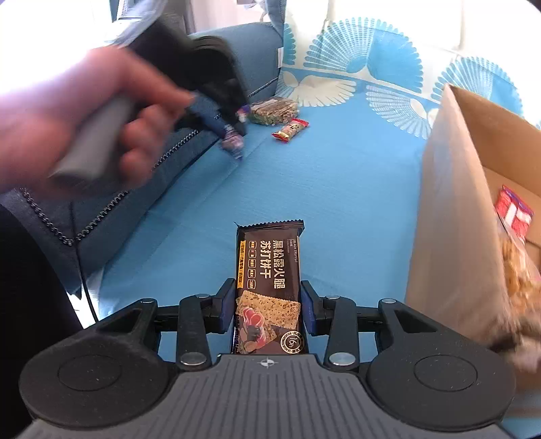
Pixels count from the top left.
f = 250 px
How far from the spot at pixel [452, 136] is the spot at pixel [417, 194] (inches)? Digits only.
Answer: 4.8
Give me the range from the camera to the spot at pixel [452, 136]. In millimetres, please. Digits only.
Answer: 169
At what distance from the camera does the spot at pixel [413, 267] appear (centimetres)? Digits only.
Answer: 20.6
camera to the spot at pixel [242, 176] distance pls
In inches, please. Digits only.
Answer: 12.4
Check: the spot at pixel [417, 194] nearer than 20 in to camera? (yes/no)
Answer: yes
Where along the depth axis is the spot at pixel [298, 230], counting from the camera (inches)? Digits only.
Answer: 6.4
